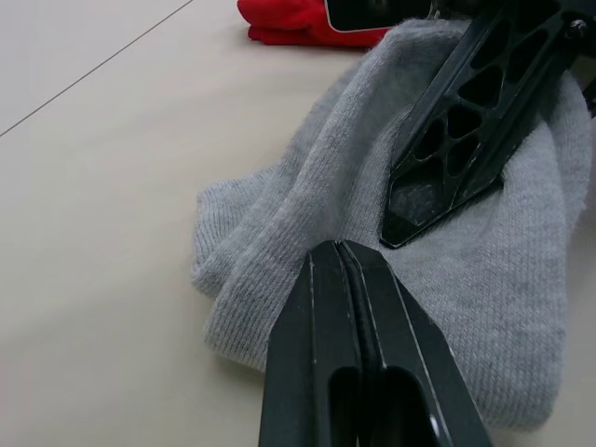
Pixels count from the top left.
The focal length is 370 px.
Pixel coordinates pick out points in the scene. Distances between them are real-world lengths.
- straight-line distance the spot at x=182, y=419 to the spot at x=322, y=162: 0.074m
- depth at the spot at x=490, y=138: 0.097m
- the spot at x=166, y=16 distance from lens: 0.346m
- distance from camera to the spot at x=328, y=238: 0.101m
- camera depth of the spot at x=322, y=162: 0.099m
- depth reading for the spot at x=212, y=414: 0.087m
